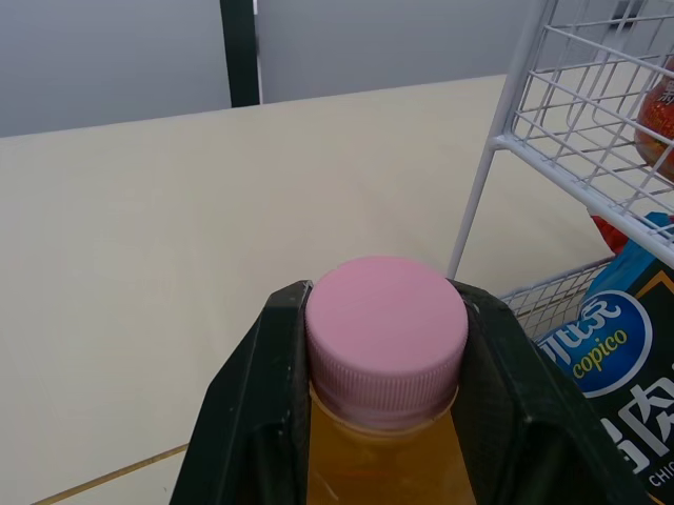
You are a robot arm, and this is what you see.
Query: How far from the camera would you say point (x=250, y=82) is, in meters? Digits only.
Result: 0.625
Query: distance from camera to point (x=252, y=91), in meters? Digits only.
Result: 0.635
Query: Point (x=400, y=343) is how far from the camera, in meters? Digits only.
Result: 0.071
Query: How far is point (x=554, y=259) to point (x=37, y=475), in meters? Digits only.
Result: 0.348
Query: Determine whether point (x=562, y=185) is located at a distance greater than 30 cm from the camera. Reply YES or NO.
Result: NO.
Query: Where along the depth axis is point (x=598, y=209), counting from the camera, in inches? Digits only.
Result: 4.8
